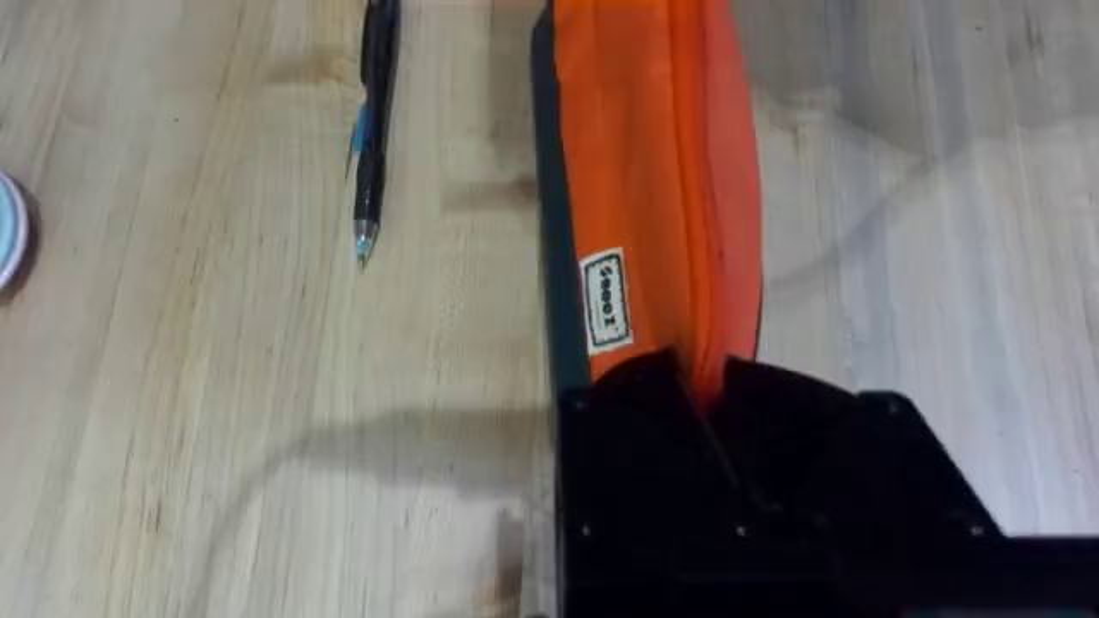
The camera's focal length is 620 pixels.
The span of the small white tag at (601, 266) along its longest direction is 36 mm.
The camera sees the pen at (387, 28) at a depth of 303 mm.
